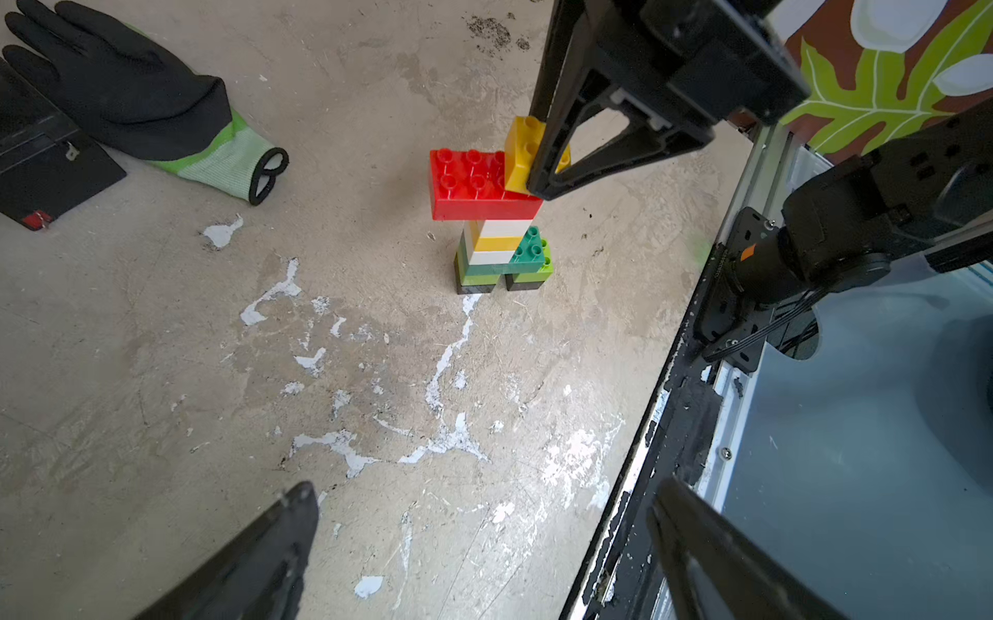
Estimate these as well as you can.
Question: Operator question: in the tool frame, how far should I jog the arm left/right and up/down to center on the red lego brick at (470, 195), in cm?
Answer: Move 1.2 cm left and 5.2 cm up.

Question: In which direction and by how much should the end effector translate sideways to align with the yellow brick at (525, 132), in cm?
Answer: That's 1.7 cm right.

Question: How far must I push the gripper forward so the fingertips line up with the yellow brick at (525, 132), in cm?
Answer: 13.7 cm from the fingertips.

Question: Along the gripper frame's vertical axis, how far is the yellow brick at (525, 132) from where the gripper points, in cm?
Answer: Shift 8.1 cm up.

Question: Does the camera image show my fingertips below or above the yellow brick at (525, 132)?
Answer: The fingertips appear below the yellow brick at (525, 132) in the camera image.

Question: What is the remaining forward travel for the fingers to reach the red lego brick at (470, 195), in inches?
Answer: I'd say 5.3 in.

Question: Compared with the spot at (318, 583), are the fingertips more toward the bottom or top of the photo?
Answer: The fingertips are nearer the top of the photo than the spot at (318, 583).

